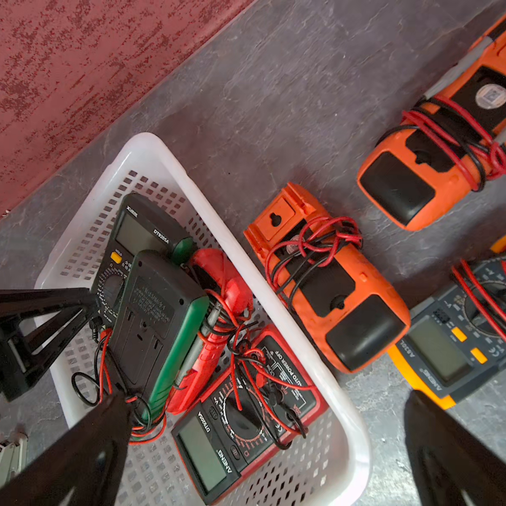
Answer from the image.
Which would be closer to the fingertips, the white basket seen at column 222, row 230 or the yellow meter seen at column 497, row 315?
the white basket
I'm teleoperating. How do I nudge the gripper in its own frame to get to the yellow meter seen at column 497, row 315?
right by 163 mm, then down by 40 mm, then forward by 97 mm
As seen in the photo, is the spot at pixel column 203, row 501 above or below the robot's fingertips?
below
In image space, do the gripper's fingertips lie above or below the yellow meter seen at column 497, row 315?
below
